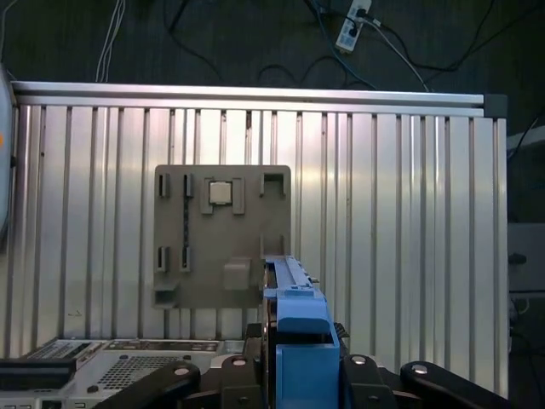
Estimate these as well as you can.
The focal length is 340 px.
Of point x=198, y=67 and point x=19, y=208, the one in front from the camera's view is point x=19, y=208.
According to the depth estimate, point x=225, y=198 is 50.9 cm from the camera.
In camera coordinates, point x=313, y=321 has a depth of 11.6 cm.
